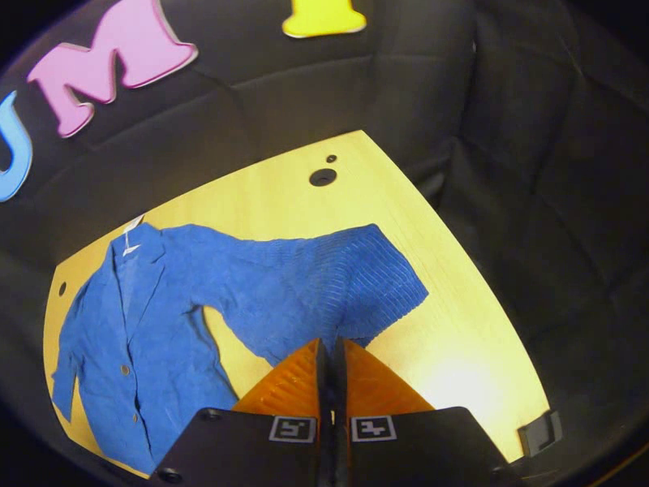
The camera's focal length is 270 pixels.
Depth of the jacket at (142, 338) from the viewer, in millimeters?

approximately 322 mm

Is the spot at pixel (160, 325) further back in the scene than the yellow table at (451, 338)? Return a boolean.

true

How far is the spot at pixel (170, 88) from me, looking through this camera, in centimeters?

approximately 32.2 cm

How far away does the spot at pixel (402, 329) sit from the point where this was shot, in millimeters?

approximately 266 mm

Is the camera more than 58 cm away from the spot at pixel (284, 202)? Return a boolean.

false

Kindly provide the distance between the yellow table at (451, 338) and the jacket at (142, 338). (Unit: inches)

approximately 17.7 in

